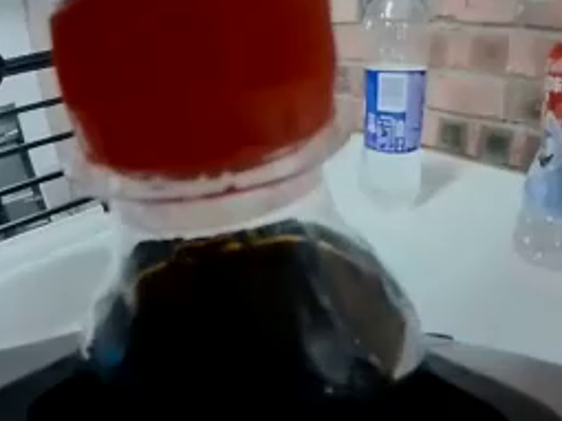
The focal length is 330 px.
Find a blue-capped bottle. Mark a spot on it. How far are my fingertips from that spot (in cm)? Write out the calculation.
Where the fingertips would meet: at (243, 321), depth ~ 10.7 cm
Blue-capped bottle: at (397, 20), depth ~ 26.6 cm
Forward = object depth - fingertip depth = 26.6 - 10.7 = 15.9 cm
Right of the fingertips ~ 12.3 cm
Down from the fingertips ~ -17.8 cm
Straight-line distance = sqrt(forward**2 + right**2 + down**2) = sqrt(15.9**2 + 12.3**2 + (-17.8)**2) = 26.9 cm
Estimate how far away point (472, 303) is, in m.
0.21
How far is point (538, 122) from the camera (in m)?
0.34
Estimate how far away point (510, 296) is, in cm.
20.9
